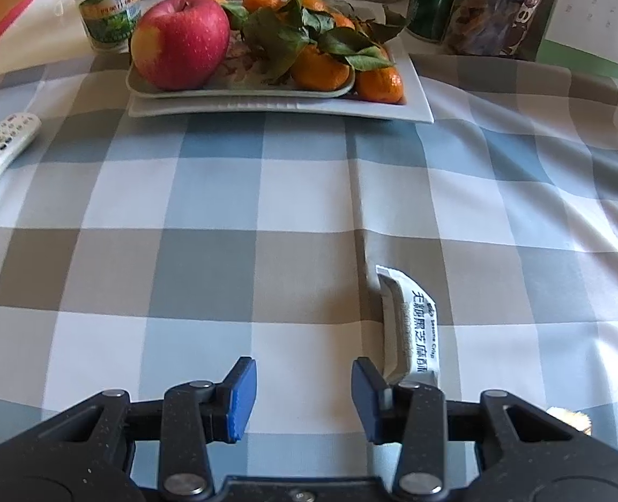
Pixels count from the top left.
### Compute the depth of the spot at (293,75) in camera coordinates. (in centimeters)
~28.9 cm

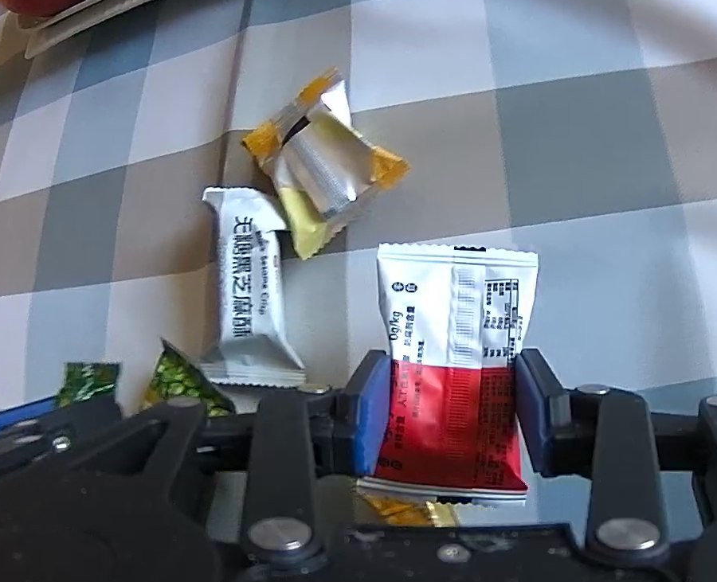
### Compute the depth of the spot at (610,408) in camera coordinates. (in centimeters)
~8.7 cm

